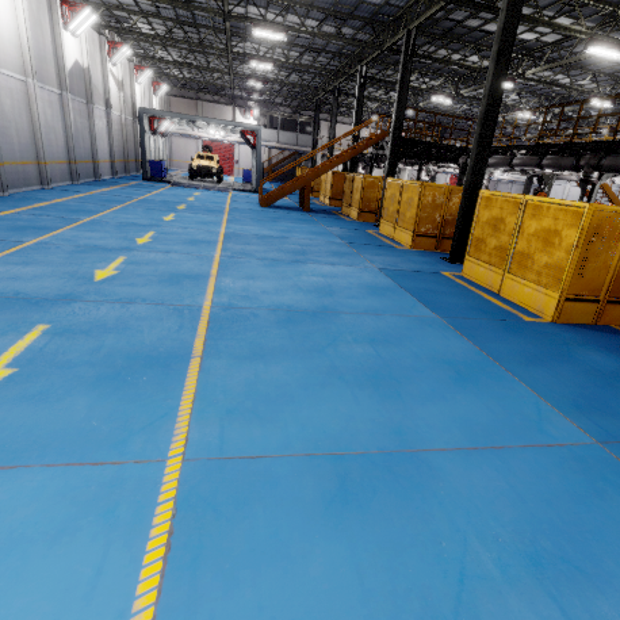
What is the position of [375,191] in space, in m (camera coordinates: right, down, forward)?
(3.49, -5.95, 22.90)

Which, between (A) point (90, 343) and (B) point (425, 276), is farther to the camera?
(B) point (425, 276)

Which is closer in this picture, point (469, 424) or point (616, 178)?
point (469, 424)

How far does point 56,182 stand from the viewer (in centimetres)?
2235

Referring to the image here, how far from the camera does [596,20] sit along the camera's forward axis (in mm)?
18306

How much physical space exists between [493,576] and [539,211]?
832cm

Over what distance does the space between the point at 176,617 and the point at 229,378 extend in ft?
9.16

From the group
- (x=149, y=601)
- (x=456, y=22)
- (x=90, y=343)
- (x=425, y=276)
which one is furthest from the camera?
(x=456, y=22)

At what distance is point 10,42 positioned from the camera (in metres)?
18.4

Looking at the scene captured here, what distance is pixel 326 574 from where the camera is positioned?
2.44m

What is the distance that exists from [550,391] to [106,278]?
24.4 feet

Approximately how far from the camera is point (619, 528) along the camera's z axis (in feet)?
9.55

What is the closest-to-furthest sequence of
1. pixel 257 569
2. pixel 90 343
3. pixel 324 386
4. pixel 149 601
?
1. pixel 149 601
2. pixel 257 569
3. pixel 324 386
4. pixel 90 343

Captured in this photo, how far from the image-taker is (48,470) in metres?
3.21

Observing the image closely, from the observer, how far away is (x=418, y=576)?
245cm

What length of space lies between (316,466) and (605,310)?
7.80 meters

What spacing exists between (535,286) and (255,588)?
27.8 ft

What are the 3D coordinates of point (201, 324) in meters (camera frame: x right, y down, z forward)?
(-1.52, 0.24, 6.37)

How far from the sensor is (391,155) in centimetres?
2061

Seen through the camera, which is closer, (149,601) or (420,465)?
(149,601)

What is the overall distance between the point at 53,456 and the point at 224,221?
1450 cm

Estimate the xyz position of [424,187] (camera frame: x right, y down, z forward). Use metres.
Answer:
(4.01, -4.13, 15.17)

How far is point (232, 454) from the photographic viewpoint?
139 inches
